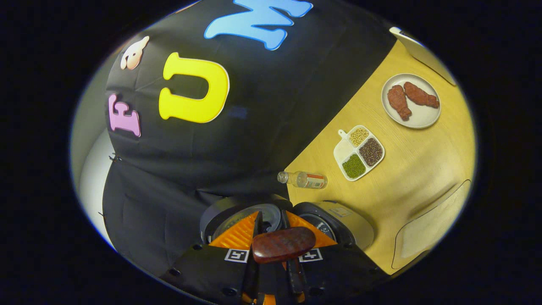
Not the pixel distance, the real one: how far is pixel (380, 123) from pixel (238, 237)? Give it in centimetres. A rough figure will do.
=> Estimated: 46 centimetres.
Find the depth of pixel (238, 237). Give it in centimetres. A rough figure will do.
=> It's roughly 9 centimetres from the lens.
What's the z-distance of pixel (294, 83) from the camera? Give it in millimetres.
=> Roughly 420 millimetres from the viewpoint.
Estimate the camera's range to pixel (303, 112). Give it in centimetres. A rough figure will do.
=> It's 52 centimetres away.
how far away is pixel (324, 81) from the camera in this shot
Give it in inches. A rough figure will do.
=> 16 inches from the camera.
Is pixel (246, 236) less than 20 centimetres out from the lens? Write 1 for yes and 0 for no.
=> 1
